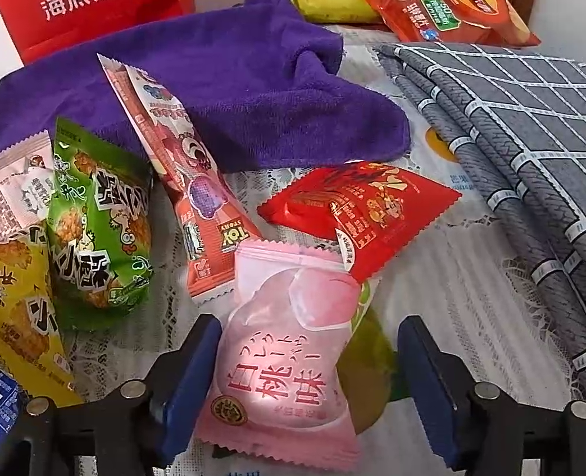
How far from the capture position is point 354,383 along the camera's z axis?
0.109 metres

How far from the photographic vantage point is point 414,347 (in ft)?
0.302

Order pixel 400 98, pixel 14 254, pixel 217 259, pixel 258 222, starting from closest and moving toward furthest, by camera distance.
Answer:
1. pixel 14 254
2. pixel 217 259
3. pixel 258 222
4. pixel 400 98

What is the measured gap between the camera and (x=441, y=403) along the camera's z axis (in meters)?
0.069

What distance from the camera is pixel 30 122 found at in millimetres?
236

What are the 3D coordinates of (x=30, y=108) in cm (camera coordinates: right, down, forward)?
(-26.6, -12.8, 25.4)

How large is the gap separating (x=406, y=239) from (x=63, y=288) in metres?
0.135

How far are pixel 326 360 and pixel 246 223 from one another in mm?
64

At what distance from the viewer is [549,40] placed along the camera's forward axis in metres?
0.350

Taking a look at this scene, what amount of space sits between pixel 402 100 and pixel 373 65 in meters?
0.061

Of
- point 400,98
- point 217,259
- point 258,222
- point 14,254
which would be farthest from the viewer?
point 400,98

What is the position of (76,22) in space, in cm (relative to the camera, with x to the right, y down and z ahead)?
(-25.0, -24.1, 27.7)

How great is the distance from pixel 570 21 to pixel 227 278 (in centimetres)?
54.7

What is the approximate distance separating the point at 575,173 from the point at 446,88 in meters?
0.088

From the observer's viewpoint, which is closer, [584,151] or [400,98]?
[584,151]

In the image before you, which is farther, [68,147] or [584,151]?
[584,151]

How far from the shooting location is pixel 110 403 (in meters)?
0.066

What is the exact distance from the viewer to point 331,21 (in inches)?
12.85

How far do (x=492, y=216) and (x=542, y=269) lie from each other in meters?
0.042

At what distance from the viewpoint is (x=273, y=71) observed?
8.98 inches

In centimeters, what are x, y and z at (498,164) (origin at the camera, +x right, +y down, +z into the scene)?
(10.1, -3.6, 14.6)

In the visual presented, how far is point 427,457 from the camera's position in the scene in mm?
90
